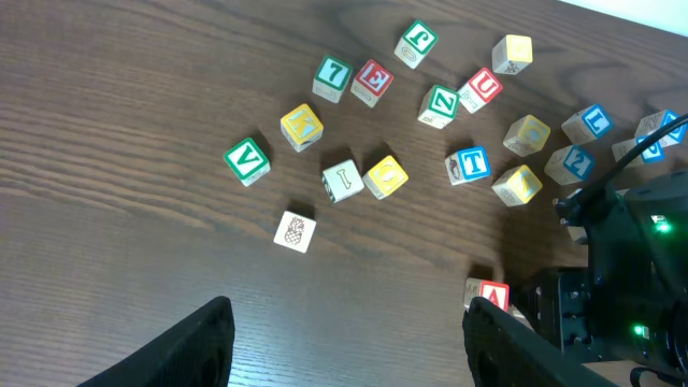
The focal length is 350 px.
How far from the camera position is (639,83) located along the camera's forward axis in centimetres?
43.3

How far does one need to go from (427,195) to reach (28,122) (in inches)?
15.23

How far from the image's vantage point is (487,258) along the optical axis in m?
0.368

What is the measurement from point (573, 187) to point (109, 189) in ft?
1.589

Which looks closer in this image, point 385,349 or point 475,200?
point 385,349

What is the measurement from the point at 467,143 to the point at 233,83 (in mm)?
255

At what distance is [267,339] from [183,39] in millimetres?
307

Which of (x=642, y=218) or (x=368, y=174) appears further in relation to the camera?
(x=368, y=174)

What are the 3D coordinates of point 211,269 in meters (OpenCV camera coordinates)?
(-0.126, 0.070, 0.324)

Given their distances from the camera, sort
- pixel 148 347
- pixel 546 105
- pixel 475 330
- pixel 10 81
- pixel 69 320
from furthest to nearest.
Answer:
pixel 546 105 > pixel 10 81 > pixel 69 320 > pixel 475 330 > pixel 148 347

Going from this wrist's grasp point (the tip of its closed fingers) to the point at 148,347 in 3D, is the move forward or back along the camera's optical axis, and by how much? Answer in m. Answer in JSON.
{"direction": "back", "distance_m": 0.029}

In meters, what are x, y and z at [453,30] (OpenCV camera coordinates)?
(0.123, -0.189, 0.402)

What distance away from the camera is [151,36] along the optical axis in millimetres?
347

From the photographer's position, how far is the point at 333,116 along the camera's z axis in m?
0.364

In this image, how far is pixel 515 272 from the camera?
0.370m

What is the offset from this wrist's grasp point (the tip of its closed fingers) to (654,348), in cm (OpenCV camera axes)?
(18.6, 6.0, 11.3)

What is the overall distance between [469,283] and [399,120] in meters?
0.184

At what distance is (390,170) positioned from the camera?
1.093ft

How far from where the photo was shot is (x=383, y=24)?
389 millimetres

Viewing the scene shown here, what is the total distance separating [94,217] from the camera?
0.314m

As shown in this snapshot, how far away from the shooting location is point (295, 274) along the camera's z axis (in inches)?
13.18

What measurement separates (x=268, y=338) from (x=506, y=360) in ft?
0.943

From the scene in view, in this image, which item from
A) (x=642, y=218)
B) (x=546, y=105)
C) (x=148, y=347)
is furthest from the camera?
(x=546, y=105)

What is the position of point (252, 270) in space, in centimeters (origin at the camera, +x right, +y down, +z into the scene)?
(-8.9, 7.2, 32.9)

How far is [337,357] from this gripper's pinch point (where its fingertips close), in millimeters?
264

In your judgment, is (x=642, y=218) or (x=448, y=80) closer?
(x=642, y=218)

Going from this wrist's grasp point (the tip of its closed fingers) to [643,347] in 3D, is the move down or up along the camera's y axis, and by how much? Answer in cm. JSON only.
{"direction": "down", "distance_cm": 6.2}
